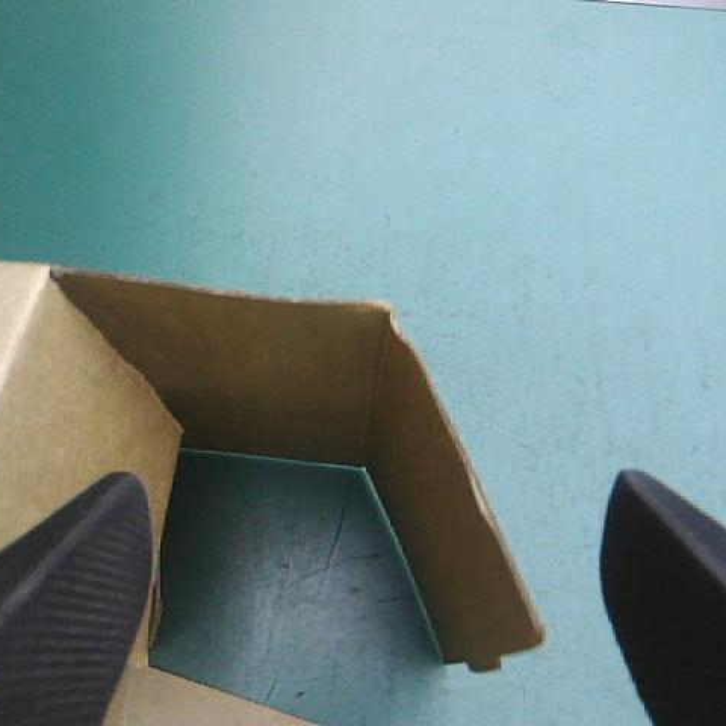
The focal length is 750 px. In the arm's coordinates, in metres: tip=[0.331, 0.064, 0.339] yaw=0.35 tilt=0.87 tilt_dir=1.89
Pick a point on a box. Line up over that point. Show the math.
Box: at (307, 371)
Going straight down, the gripper lands at: (341, 668)
Gap right in the image ≈ -0.019 m
Gap up in the image ≈ 0.095 m
Image right, in the arm's axes = (cos(yaw), sin(yaw)) = (cos(0.35), sin(0.35)) = (0.939, 0.343)
Image up, in the arm's axes = (-sin(yaw), cos(yaw)) = (-0.343, 0.939)
Move = gap right × image right + gap up × image up = -0.019 × (0.939, 0.343) + 0.095 × (-0.343, 0.939) = (-0.050, 0.083) m
New position = tip + move = (0.331, 0.064) + (-0.050, 0.083) = (0.281, 0.147) m
Distance to move = √((-0.050)² + 0.083²) = 0.097 m
Lined up already (within 0.02 m)? 0.097 ≥ 0.02, so no
